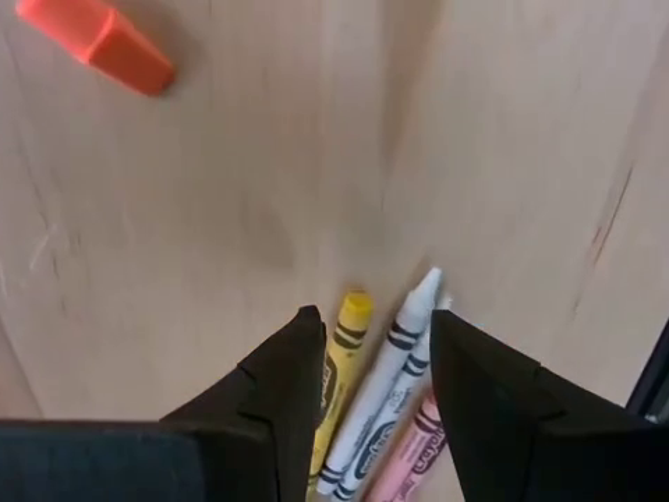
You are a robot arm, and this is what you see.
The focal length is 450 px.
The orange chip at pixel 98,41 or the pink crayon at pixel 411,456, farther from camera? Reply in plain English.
In this photo, of the orange chip at pixel 98,41 and the pink crayon at pixel 411,456, the more distant one is the pink crayon.
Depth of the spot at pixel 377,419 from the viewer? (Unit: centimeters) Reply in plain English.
The z-distance from the camera to the spot at pixel 377,419 is 15.2 centimeters.
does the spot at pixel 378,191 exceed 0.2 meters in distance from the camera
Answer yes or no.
No
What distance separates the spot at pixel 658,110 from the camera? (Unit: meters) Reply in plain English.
The spot at pixel 658,110 sits 0.125 meters from the camera.
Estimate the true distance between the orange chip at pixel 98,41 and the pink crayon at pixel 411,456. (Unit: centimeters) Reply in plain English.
distance from the orange chip at pixel 98,41 to the pink crayon at pixel 411,456 is roughly 16.3 centimeters
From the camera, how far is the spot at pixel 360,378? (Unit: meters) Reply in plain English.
The estimated depth of the spot at pixel 360,378 from the camera is 0.145 meters.
